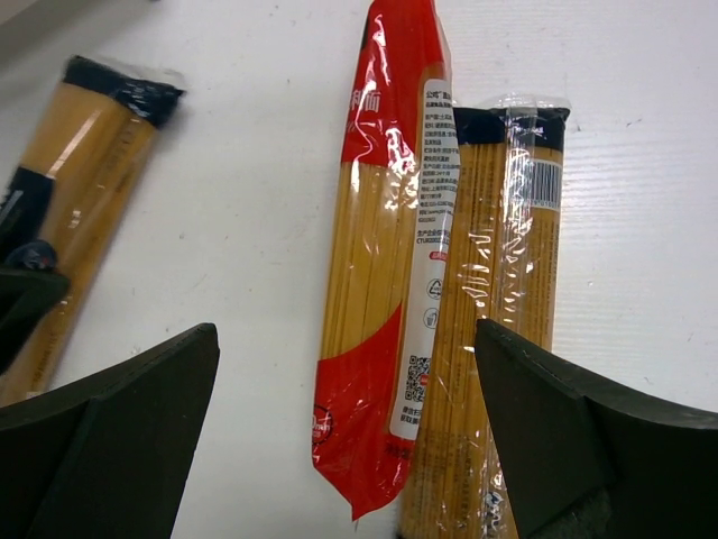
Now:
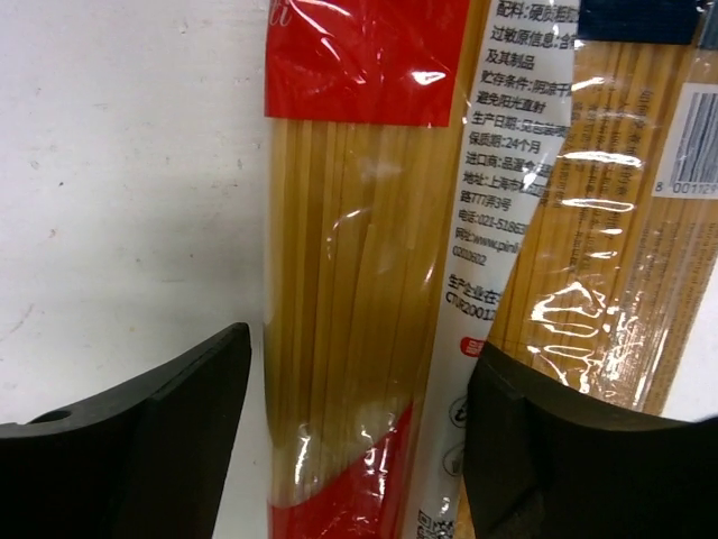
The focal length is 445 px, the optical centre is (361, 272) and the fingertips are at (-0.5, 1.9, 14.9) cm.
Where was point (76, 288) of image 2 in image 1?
[229, 266]
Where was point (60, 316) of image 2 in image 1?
[217, 281]
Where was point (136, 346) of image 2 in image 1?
[249, 299]
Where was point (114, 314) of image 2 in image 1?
[243, 281]
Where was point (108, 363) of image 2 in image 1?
[233, 309]
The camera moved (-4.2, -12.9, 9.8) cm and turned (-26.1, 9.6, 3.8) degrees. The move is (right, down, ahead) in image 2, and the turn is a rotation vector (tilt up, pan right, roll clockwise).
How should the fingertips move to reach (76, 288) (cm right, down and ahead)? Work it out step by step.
In image 1: (229, 266)
Lens distortion: small
Without the rotation = (229, 266) rotated by (26.1, -9.6, -3.8) degrees = (112, 51)
Shift in y = 51 - 288 = -237 px
Pixels from centre = 51 - 272 = -221 px
Depth = (focal length × move down - pixels from centre × move ahead) / shift = (445 × (-12.9) - (-221) × 9.8) / (-237) = (-5740.5 - (-2165.8)) / (-237) = -3574.7 / (-237) = 15.1 cm
Right of the camera = (x - centre x) × depth / focal length = (76 - 361) × 15.1 / 445 = -9.7 cm
Down from the camera = (y - centre y) × depth / focal length = (288 - 272) × 15.1 / 445 = 0.5 cm
From the fingertips = (right, down, depth) - fingertips = (-9.7, 0.5, 15.1) - (-0.5, 1.9, 14.9) = (-9.2, -1.4, 0.2) cm
Between the fingers? no
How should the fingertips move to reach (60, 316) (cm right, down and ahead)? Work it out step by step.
In image 1: (217, 281)
Lens distortion: small
Without the rotation = (217, 281) rotated by (26.1, -9.6, -3.8) degrees = (101, 72)
Shift in y = 72 - 316 = -244 px
Pixels from centre = 72 - 272 = -200 px
Depth = (focal length × move down - pixels from centre × move ahead) / shift = (445 × (-12.9) - (-200) × 9.8) / (-244) = (-5740.5 - (-1960)) / (-244) = -3780.5 / (-244) = 15.5 cm
Right of the camera = (x - centre x) × depth / focal length = (60 - 361) × 15.5 / 445 = -10.5 cm
Down from the camera = (y - centre y) × depth / focal length = (316 - 272) × 15.5 / 445 = 1.5 cm
From the fingertips = (right, down, depth) - fingertips = (-10.5, 1.5, 15.5) - (-0.5, 1.9, 14.9) = (-10.0, -0.4, 0.6) cm
Between the fingers? no
